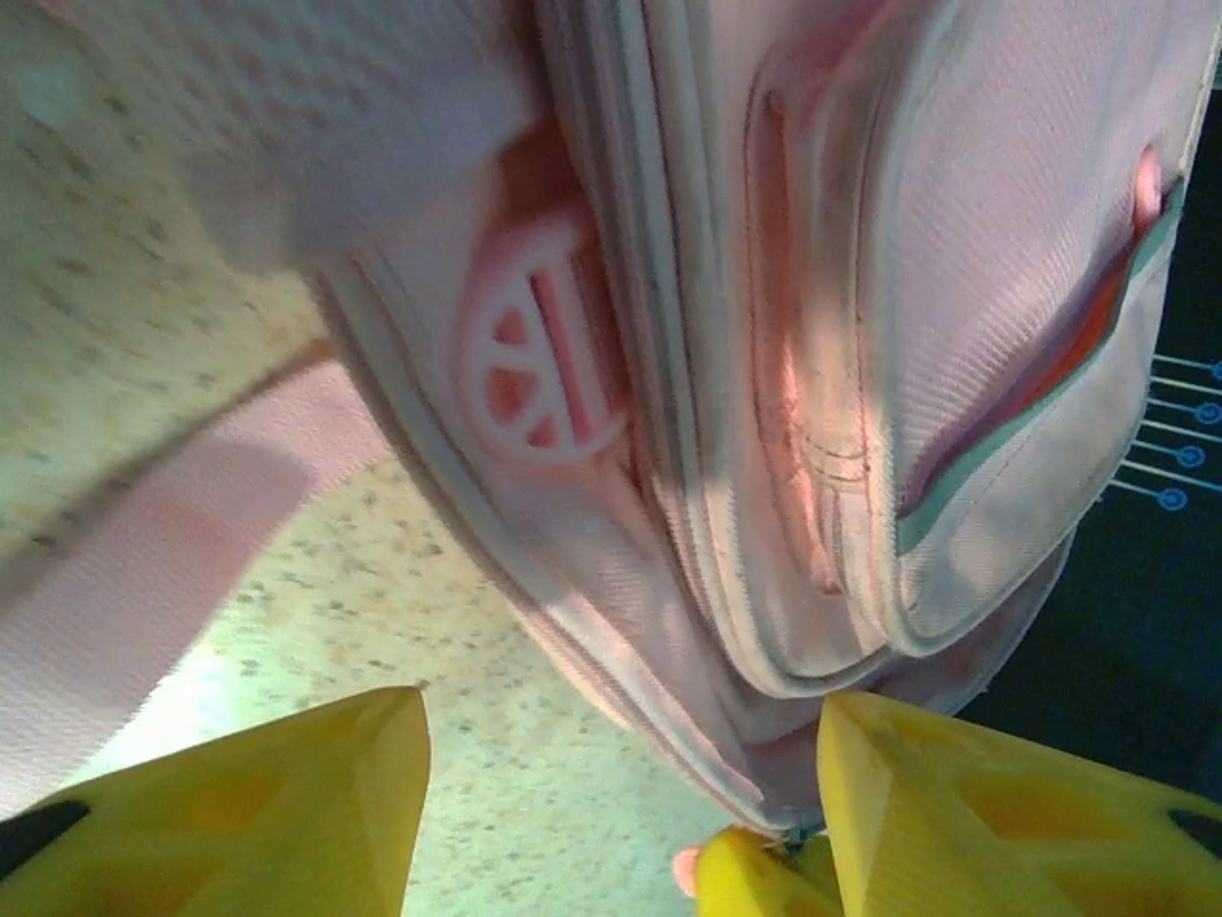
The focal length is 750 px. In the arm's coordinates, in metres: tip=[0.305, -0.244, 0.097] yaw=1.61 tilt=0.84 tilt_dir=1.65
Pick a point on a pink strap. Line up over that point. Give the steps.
Pink strap: pixel (100, 631)
Where the gripper would land: (300, 509)
Gap right in the picture ≈ -0.037 m
Gap up in the picture ≈ -0.009 m
Picture right, in the arm's axes = (cos(yaw), sin(yaw)) = (cos(1.61), sin(1.61)) = (-0.039, 0.999)
Picture up, in the arm's axes = (-sin(yaw), cos(yaw)) = (-0.999, -0.039)
Move = gap right * picture right + gap up * picture up = -0.037 * (-0.039, 0.999) + (-0.009) * (-0.999, -0.039) = (0.010, -0.037) m
New position = tip + move = (0.305, -0.244) + (0.010, -0.037) = (0.315, -0.281) m
Distance to move = sqrt(0.010^2 + (-0.037)^2) = 0.038 m
Lined up already (within 0.02 m)? 0.038 >= 0.02, so no
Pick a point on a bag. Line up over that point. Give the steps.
Bag: pixel (711, 476)
Where the gripper would land: (300, 509)
Gap right in the picture ≈ 0.039 m
Gap up in the picture ≈ 0.016 m
Picture right, in the arm's axes = (cos(yaw), sin(yaw)) = (cos(1.61), sin(1.61)) = (-0.039, 0.999)
Picture up, in the arm's axes = (-sin(yaw), cos(yaw)) = (-0.999, -0.039)
Move = gap right * picture right + gap up * picture up = 0.039 * (-0.039, 0.999) + 0.016 * (-0.999, -0.039) = (-0.018, 0.038) m
New position = tip + move = (0.305, -0.244) + (-0.018, 0.038) = (0.287, -0.206) m
Distance to move = sqrt((-0.018)^2 + 0.038^2) = 0.042 m
Lined up already (within 0.02 m)? 0.042 >= 0.02, so no
